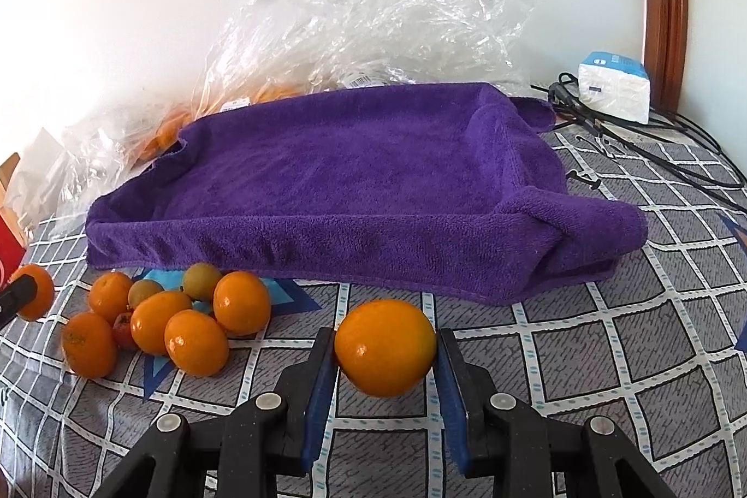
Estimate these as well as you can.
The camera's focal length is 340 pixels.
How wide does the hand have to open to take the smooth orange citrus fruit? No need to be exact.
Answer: 3 cm
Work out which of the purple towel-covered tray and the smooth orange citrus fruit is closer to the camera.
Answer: the smooth orange citrus fruit
